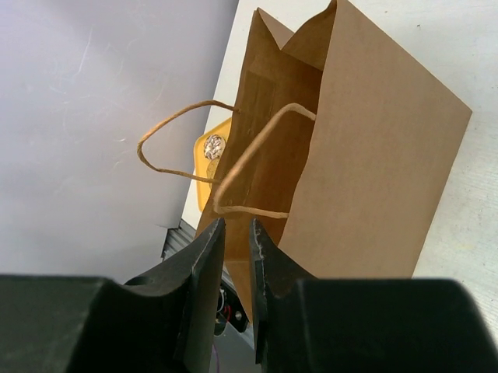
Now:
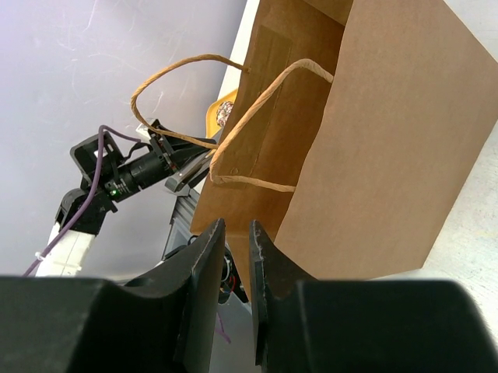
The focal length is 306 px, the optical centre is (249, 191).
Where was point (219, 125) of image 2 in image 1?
[207, 158]
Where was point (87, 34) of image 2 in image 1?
[78, 78]
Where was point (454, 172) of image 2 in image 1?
[429, 191]
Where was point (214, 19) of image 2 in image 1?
[197, 59]
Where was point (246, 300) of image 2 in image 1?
[242, 329]
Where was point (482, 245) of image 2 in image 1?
[461, 258]
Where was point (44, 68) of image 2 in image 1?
[36, 112]
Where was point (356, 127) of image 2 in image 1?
[338, 157]
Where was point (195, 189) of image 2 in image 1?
[186, 220]
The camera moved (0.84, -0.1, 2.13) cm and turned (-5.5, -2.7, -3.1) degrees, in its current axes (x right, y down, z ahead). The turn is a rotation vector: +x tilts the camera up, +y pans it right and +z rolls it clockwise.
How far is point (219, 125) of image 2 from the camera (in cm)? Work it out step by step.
Same point in image 1: (207, 158)
Lens distortion: small
With the camera's turn undone = (207, 158) rotated by (5.5, 2.7, 3.1) degrees = (224, 126)
Shift in x = 224 − 219 = 5 px, too small to triangulate
Depth by eye ≈ 77.1 cm
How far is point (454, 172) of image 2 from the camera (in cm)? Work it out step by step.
Same point in image 1: (429, 191)
Lens distortion: small
With the camera's turn undone = (429, 191) rotated by (5.5, 2.7, 3.1) degrees = (450, 172)
Shift in x = 450 − 454 = -4 px, too small to triangulate
Depth by eye ≈ 36.0 cm
